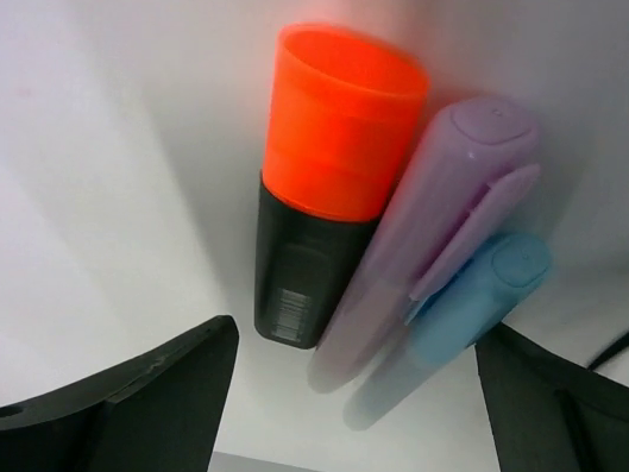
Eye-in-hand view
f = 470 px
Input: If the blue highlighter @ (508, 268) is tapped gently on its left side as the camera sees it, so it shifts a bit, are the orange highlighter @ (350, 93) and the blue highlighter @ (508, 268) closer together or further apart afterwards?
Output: further apart
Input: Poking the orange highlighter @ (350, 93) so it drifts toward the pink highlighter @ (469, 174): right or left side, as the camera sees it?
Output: left
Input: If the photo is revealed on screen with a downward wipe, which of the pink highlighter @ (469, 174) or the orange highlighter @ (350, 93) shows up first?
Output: the orange highlighter
